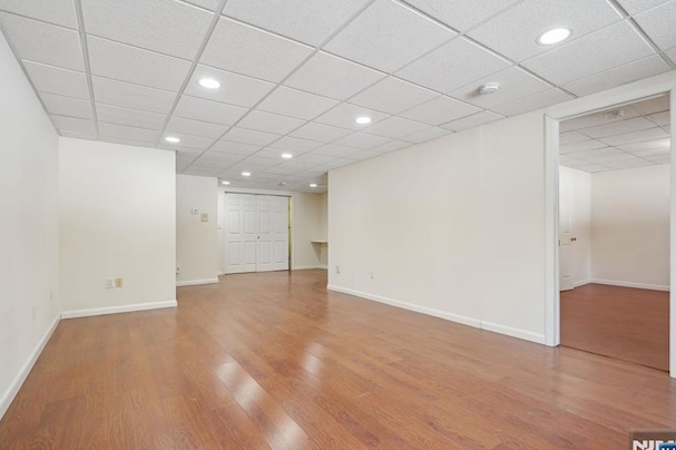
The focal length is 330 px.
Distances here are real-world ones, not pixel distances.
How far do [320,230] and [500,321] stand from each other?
7.12 meters

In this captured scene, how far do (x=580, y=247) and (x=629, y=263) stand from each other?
2.93 feet

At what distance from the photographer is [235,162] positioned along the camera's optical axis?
19.0 feet

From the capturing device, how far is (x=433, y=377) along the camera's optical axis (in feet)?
8.33

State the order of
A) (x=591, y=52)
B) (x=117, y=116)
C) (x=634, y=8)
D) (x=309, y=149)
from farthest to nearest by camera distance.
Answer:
(x=309, y=149), (x=117, y=116), (x=591, y=52), (x=634, y=8)

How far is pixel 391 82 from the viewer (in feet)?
8.87

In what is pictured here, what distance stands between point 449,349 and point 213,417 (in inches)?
84.6

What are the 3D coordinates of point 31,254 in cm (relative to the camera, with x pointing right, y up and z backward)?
(-262, -25, -287)

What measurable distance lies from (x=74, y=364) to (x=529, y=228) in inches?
175

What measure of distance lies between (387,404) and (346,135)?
10.1ft

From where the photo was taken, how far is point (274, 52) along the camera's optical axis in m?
2.24

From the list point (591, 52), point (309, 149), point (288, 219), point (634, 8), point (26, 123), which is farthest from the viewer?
point (288, 219)

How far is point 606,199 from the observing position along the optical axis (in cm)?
692

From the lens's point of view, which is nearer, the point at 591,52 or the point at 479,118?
the point at 591,52

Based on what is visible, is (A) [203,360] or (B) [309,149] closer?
(A) [203,360]

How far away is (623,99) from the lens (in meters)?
2.73

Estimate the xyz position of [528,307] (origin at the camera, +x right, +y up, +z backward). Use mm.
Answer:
(1977, -860, -3369)

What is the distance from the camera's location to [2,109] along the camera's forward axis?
6.97ft

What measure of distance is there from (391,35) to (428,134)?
228 centimetres

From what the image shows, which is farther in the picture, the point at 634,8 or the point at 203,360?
the point at 203,360

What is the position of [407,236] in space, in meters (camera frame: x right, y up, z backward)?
(1.02, -0.17, -4.81)

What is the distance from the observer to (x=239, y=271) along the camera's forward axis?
8.98 m

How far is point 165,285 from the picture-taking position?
16.5 feet
